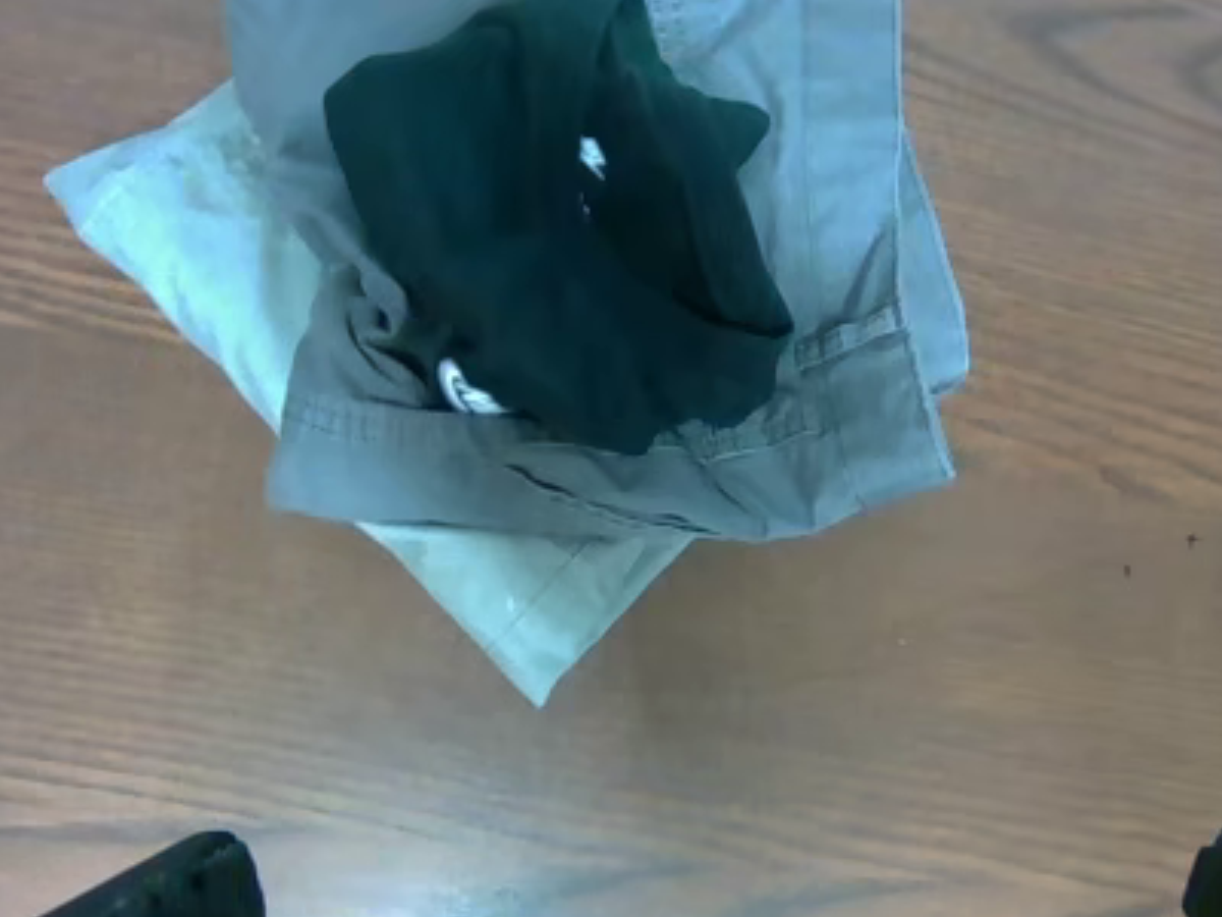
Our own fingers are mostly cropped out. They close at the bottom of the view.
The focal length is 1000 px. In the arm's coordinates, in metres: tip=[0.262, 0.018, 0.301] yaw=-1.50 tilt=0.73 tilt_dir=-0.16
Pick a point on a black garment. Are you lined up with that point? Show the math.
Black garment: pixel (594, 298)
Where the gripper would land, going straight down: (568, 808)
Gap right in the picture ≈ -0.003 m
Gap up in the picture ≈ 0.171 m
Picture right, in the arm's axes = (cos(yaw), sin(yaw)) = (cos(-1.50), sin(-1.50)) = (0.071, -0.997)
Picture up, in the arm's axes = (-sin(yaw), cos(yaw)) = (0.997, 0.071)
Move = gap right × picture right + gap up × picture up = -0.003 × (0.071, -0.997) + 0.171 × (0.997, 0.071) = (0.170, 0.015) m
New position = tip + move = (0.262, 0.018) + (0.170, 0.015) = (0.432, 0.033) m
Length of the move = √(0.170² + 0.015²) = 0.171 m
Lined up (within 0.02 m)? 0.171 ≥ 0.02, so no
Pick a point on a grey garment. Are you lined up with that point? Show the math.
Grey garment: pixel (392, 463)
Where the gripper would land, going straight down: (568, 808)
Gap right in the picture ≈ -0.069 m
Gap up in the picture ≈ 0.117 m
Picture right, in the arm's axes = (cos(yaw), sin(yaw)) = (cos(-1.50), sin(-1.50)) = (0.071, -0.997)
Picture up, in the arm's axes = (-sin(yaw), cos(yaw)) = (0.997, 0.071)
Move = gap right × picture right + gap up × picture up = -0.069 × (0.071, -0.997) + 0.117 × (0.997, 0.071) = (0.112, 0.077) m
New position = tip + move = (0.262, 0.018) + (0.112, 0.077) = (0.374, 0.095) m
Length of the move = √(0.112² + 0.077²) = 0.136 m
Lined up (within 0.02 m)? 0.136 ≥ 0.02, so no
